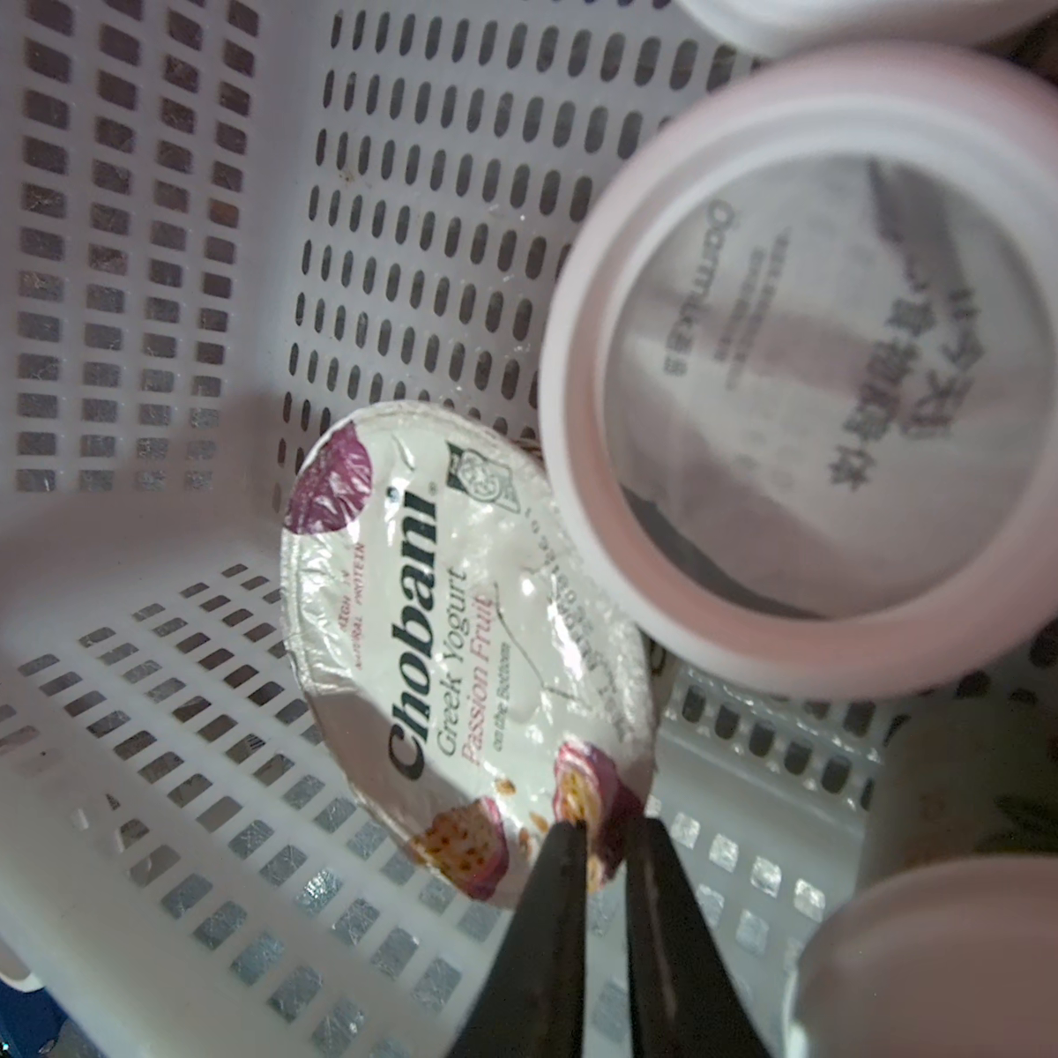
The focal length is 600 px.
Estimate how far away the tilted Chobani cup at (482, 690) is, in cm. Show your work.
Actual size ≈ 9.2 cm
Opposite edges: (329, 433), (598, 883)
Apparent size = √((598 − 329)² + (883 − 433)²) = 524 px
Depth = focal length × actual size ÷ apparent size = 600 × 9.2 ÷ 524 = 10.5 cm
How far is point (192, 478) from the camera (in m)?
0.21
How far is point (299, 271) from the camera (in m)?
0.20
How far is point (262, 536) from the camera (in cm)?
21.9
